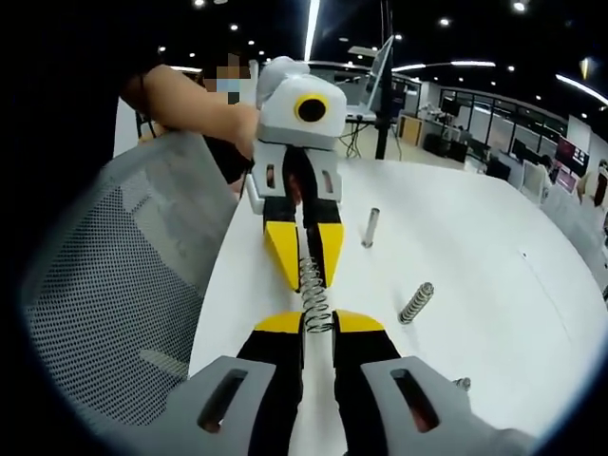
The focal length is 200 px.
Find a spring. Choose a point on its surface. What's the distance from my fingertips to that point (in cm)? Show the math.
Where the fingertips would meet: at (318, 315), depth ≈ 12.5 cm
Spring: at (317, 313), depth ≈ 12.2 cm
Ahead = object depth - fingertip depth = 12.2 - 12.5 = -0.3 cm
Right of the fingertips ≈ -0.1 cm
Down from the fingertips ≈ -0.4 cm
Straight-line distance = sqrt(ahead^2 + right^2 + down^2) = sqrt((-0.3)^2 + (-0.1)^2 + (-0.4)^2) = 0.5 cm
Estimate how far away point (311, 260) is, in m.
0.143
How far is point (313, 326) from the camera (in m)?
0.115
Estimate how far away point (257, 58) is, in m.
4.146
